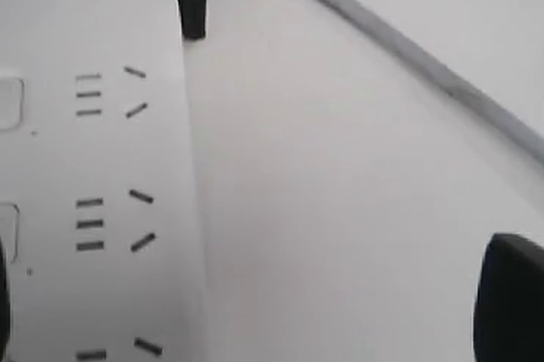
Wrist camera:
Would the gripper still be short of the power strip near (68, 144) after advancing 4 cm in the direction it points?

yep

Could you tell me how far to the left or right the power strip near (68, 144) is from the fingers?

left 4.8 cm

